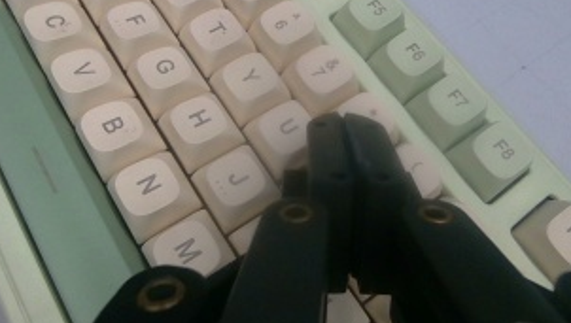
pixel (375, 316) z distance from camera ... 8.3 centimeters
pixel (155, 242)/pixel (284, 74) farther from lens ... pixel (284, 74)
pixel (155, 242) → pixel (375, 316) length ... 5.0 centimeters
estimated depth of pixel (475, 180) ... 11.1 centimeters
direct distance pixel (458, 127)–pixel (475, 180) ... 1.5 centimeters
